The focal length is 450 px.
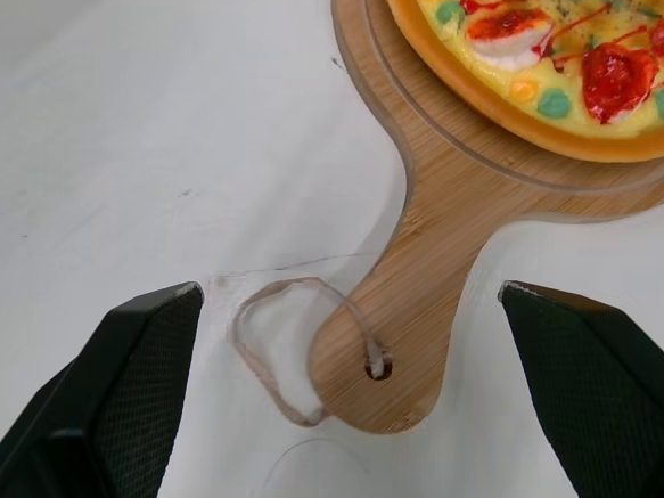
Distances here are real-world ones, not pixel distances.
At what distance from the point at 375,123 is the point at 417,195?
43mm

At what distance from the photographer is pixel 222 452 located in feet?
0.505

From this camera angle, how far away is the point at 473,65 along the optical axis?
0.170m

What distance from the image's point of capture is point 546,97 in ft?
0.556

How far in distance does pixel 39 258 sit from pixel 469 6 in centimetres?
18.8

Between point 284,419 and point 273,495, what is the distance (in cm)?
2.5

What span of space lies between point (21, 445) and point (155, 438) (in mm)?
23

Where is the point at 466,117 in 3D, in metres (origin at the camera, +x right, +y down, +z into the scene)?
(0.053, -0.052, 0.180)

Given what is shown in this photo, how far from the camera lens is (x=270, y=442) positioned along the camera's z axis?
158 millimetres

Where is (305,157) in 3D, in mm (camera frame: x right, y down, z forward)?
(-12, -38, 188)

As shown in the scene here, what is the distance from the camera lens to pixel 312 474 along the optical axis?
15.7cm

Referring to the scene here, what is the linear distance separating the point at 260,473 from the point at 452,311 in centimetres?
8.8

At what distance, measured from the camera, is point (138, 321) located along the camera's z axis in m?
0.072

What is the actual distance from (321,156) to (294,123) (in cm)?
1.9

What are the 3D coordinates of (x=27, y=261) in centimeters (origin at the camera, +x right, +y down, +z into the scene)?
(-11.2, 0.5, 15.9)

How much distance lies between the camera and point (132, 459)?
0.065 meters

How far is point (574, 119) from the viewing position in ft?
0.555

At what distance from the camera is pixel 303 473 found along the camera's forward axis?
0.157 metres
